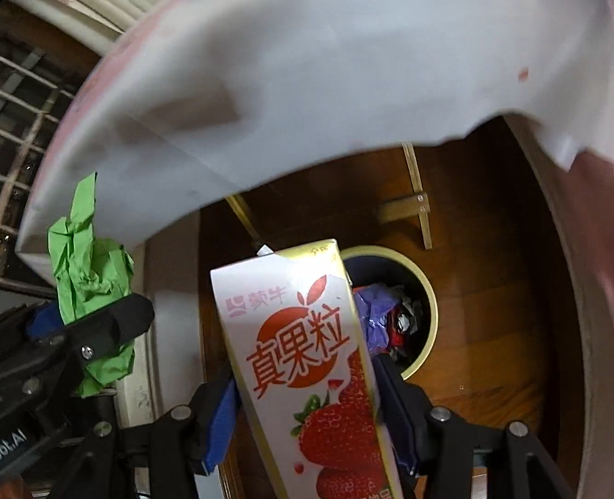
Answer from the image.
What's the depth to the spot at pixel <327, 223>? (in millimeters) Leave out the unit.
614

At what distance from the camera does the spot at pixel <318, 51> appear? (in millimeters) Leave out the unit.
122

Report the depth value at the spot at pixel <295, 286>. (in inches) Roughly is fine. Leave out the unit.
4

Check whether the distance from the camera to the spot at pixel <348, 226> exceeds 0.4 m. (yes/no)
Yes

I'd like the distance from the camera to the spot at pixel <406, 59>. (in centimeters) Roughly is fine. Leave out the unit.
13

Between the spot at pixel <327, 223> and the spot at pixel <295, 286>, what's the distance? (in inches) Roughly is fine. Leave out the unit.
21

